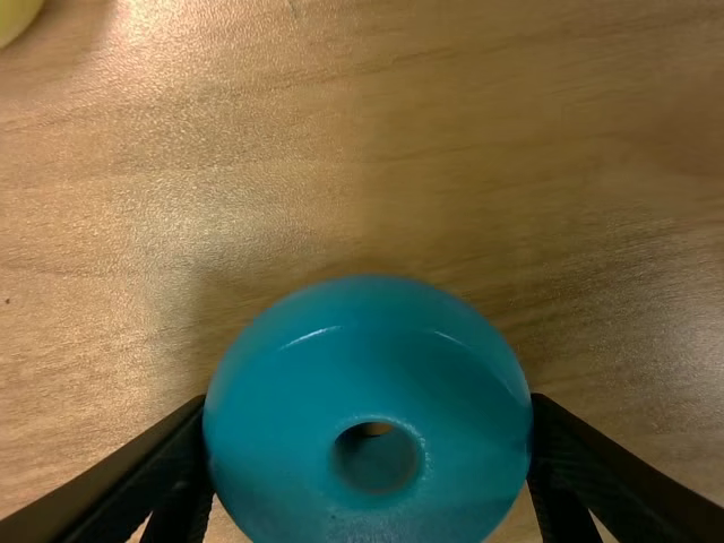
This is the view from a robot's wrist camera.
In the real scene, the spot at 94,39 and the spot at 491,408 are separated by 9.3 centimetres, point to point.
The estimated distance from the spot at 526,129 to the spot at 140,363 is 9.0 centimetres.
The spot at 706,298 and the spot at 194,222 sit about 10.9 centimetres from each other.
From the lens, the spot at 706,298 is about 9.5 centimetres away.
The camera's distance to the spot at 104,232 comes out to 8.4 centimetres.
